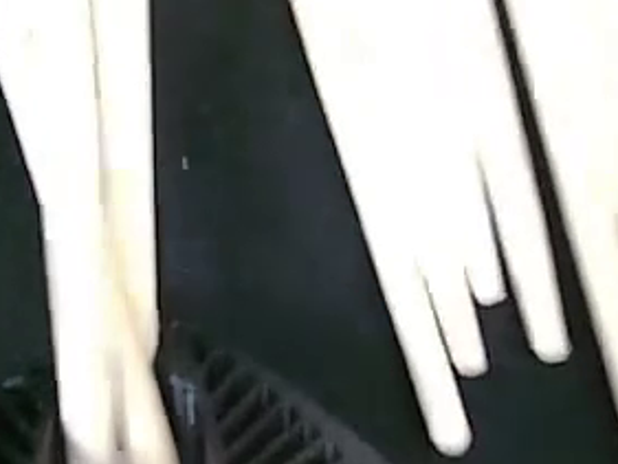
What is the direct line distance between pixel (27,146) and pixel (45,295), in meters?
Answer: 0.029 meters
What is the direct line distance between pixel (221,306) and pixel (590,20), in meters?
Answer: 0.060 meters
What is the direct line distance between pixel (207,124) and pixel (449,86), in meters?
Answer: 0.031 meters
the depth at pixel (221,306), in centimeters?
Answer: 13.8 centimeters
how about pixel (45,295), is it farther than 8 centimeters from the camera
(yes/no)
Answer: yes
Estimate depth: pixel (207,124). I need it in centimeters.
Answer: 12.8 centimeters
